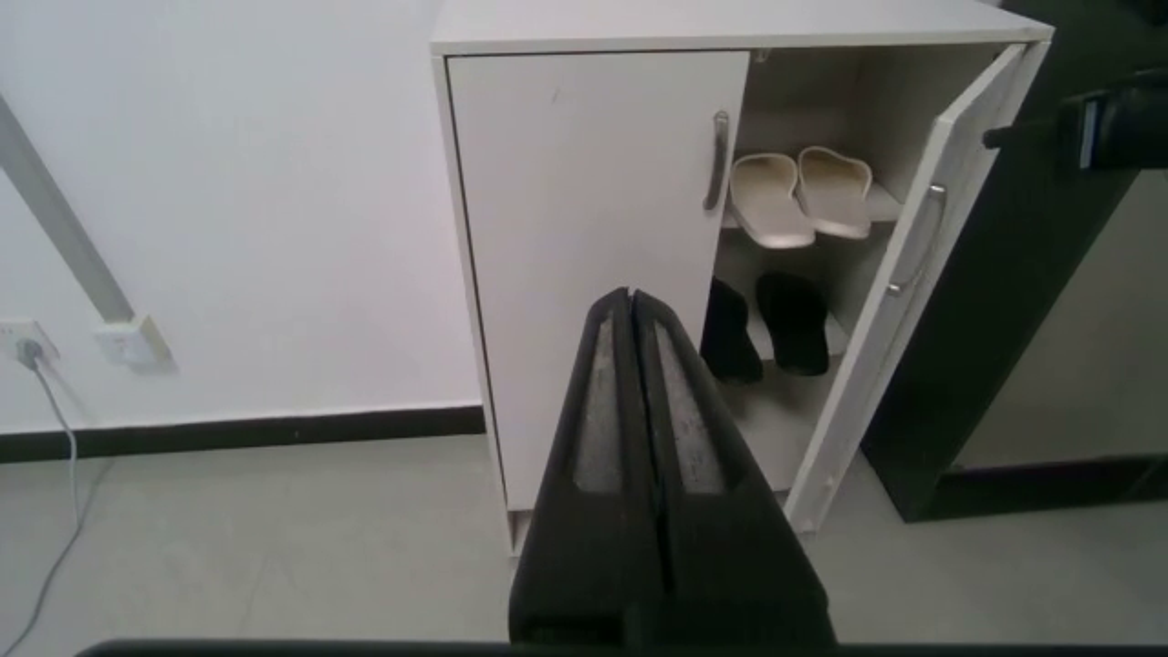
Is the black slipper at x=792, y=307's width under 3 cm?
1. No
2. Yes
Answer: 1. No
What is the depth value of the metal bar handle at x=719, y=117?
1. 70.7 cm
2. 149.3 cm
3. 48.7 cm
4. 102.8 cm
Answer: 3. 48.7 cm
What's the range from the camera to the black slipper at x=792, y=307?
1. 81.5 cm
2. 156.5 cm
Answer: 1. 81.5 cm
